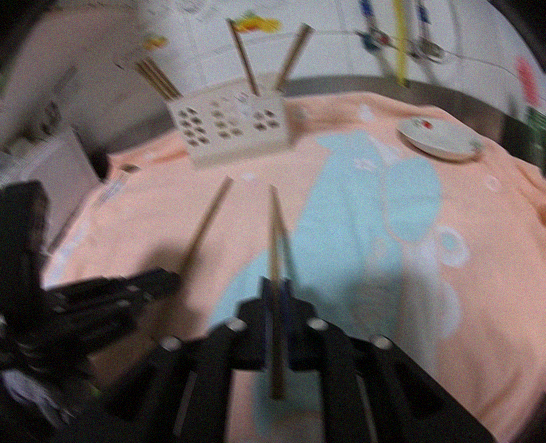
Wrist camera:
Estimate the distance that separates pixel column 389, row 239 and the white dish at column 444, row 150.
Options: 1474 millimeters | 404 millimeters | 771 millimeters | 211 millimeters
211 millimeters
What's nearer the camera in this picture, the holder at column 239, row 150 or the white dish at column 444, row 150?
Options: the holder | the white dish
the white dish
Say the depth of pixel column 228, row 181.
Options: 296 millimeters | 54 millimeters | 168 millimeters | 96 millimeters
296 millimeters
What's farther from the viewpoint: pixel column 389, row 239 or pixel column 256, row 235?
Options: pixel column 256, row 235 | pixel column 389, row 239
pixel column 256, row 235
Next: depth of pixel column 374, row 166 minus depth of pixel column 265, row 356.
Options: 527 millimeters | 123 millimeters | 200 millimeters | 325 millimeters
200 millimeters
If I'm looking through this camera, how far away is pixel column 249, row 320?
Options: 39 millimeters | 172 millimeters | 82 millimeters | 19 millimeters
82 millimeters
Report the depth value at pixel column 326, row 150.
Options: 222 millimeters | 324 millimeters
324 millimeters
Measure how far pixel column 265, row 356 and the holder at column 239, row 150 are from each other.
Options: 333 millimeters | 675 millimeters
333 millimeters
